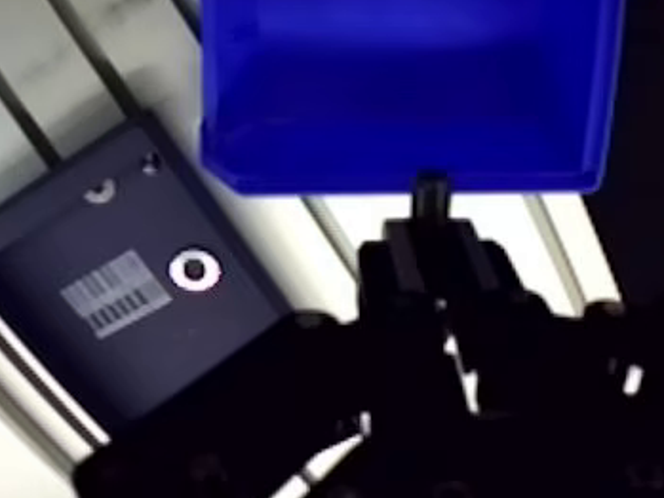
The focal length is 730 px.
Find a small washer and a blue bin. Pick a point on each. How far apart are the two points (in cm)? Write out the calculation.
Small washer: at (195, 265), depth ≈ 37.0 cm
Blue bin: at (411, 48), depth ≈ 33.7 cm
Offset across the image ≈ 15.0 cm
Depth offset = 37.0 − 33.7 = 3.3 cm
Straight-line distance = √(offset across the image² + depth offset²) = √(15.0² + 3.3²) = 15.4 cm
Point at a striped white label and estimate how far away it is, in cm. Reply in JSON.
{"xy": [118, 293], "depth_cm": 37.5}
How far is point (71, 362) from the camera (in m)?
0.39
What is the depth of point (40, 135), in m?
0.35
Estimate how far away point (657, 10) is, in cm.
128.5
